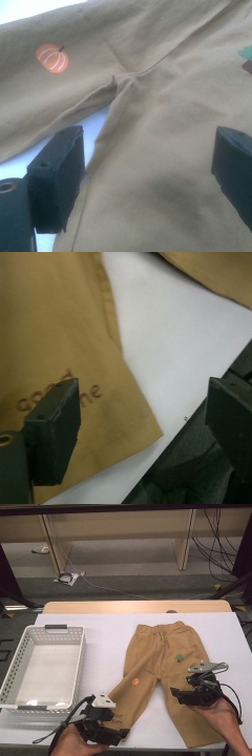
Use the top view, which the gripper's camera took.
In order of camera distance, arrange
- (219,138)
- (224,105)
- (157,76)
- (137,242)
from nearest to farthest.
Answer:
(219,138) < (137,242) < (224,105) < (157,76)

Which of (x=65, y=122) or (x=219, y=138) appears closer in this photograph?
(x=219, y=138)

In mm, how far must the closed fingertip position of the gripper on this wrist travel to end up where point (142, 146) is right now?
51

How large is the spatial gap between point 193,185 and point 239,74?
0.093 metres

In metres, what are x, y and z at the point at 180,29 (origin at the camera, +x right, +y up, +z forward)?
(0.047, 0.085, 0.198)

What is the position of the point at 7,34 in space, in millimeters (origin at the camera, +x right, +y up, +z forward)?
(-93, 73, 180)

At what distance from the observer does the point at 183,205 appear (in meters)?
0.144

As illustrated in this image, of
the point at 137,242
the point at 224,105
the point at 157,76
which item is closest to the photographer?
the point at 137,242

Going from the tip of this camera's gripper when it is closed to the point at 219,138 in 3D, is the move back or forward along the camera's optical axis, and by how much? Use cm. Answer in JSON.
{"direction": "back", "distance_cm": 1.8}

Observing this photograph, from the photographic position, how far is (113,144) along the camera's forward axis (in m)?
0.170

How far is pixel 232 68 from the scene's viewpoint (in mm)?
174

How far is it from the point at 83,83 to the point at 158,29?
8.2 centimetres

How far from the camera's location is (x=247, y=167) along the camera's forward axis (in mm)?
77

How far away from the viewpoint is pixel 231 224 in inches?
4.86

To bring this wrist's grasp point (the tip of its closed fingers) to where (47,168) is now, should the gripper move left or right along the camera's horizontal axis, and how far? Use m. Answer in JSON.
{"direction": "left", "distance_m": 0.033}

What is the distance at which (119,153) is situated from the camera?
0.166 metres

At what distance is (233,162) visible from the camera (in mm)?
85

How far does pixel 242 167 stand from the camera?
79mm

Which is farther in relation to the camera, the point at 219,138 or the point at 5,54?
the point at 5,54

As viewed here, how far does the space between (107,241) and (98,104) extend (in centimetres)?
9.9

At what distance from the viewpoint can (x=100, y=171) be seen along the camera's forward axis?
0.163 m

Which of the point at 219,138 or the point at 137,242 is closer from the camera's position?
the point at 219,138

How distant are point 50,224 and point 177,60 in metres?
0.160

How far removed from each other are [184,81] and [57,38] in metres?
0.110

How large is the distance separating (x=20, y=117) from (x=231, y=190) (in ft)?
0.520

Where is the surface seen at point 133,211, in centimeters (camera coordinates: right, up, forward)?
(0.5, -5.5, 14.6)

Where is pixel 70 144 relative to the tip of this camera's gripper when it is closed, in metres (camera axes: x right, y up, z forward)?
(-0.030, 0.000, -0.027)
